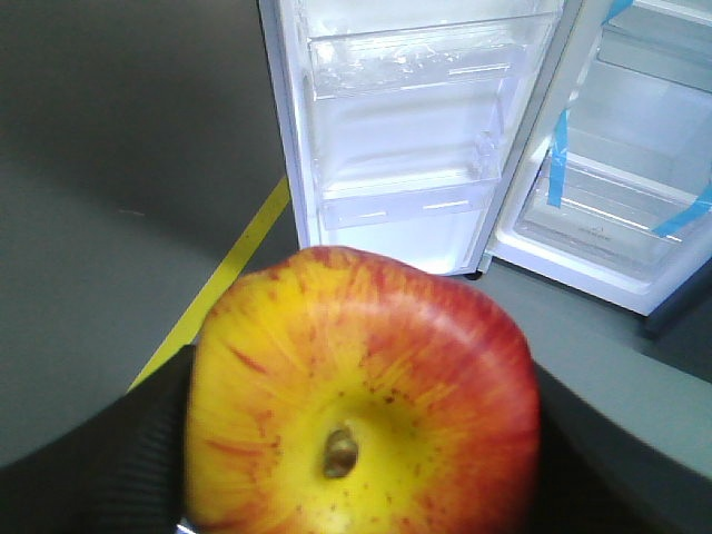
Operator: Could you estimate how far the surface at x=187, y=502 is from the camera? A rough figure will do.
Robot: 10 centimetres.
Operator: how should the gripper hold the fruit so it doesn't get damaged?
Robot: gently, without squeezing hard
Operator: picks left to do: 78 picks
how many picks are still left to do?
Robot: 78 picks
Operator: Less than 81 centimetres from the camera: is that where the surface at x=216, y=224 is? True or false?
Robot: False.
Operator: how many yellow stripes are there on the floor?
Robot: there's one yellow stripe.
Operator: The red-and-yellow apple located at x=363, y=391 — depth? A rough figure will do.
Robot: 10 centimetres.
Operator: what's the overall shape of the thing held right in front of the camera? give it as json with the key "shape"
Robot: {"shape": "round"}
